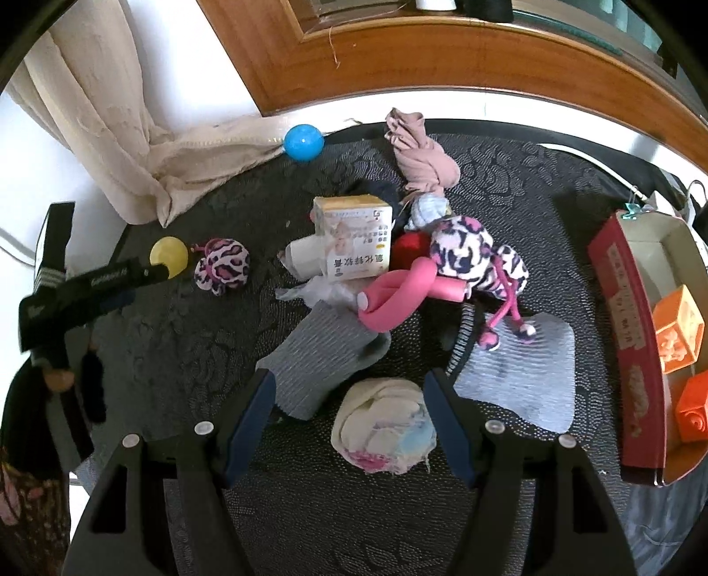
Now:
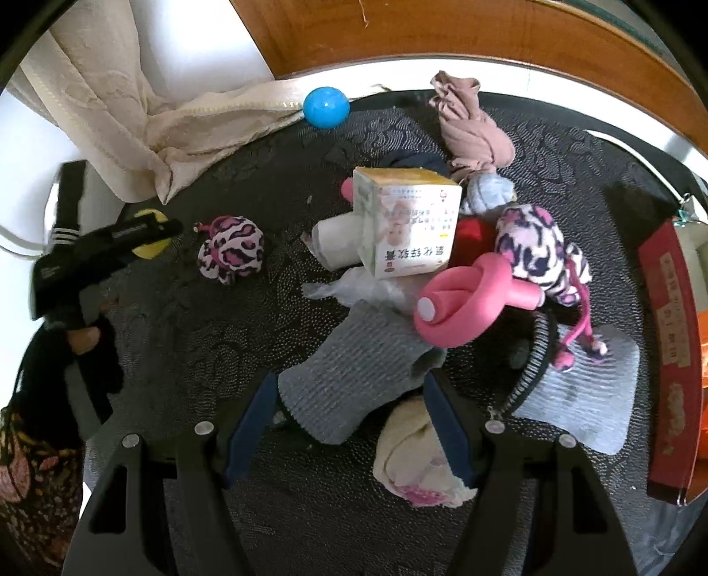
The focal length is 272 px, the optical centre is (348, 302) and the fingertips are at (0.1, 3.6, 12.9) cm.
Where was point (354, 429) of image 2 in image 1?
[316, 406]
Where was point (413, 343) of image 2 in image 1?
[359, 331]
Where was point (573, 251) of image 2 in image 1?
[503, 252]
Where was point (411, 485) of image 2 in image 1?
[360, 450]
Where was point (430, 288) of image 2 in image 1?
[368, 286]
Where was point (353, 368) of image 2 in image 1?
[311, 351]
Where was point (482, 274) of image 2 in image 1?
[408, 274]
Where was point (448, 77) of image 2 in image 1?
[398, 113]
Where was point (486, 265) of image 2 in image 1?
[412, 265]
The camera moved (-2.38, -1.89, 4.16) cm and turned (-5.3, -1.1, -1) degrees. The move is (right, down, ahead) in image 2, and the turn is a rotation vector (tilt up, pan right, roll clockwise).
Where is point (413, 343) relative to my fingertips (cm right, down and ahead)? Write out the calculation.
Same point in image 1: (359, 331)
Lens distortion: small
Corrected for the turn = (359, 331) rotated by (5.3, 1.1, 1) degrees = (364, 306)
Disparity in x = 364 − 413 = -49 px
Pixels from centre = 364 − 348 = 16 px
Depth = (focal length × move right − pixels from centre × move ahead) ÷ disparity = (272 × (-2.38) − 16 × 4.16) ÷ (-49) = (-647.36 − 66.56) ÷ (-49) = -713.92 ÷ (-49) = 14.6 cm
Right of the camera = (x − centre x) × depth ÷ focal length = (413 − 348) × 14.6 ÷ 272 = 3.5 cm
Down from the camera = (y − centre y) × depth ÷ focal length = (343 − 302) × 14.6 ÷ 272 = 2.2 cm
Offset = (right, down, depth) − fingertips = (3.5, 2.2, 14.6) − (0.1, 3.6, 12.9) = (3.4, -1.4, 1.7) cm
Would the fingertips close on that exact spot? no
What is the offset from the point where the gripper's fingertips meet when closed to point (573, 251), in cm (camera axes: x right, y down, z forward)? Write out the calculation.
Same point in image 1: (503, 252)
Lens distortion: too large to triangulate
Depth by eye ≈ 12.7 cm
Right of the camera ≈ 14.3 cm
Down from the camera ≈ -3.2 cm
Offset = (right, down, depth) − fingertips = (14.3, -3.2, 12.7) − (0.1, 3.6, 12.9) = (14.2, -6.8, -0.2) cm
Would the fingertips close on that exact spot? no
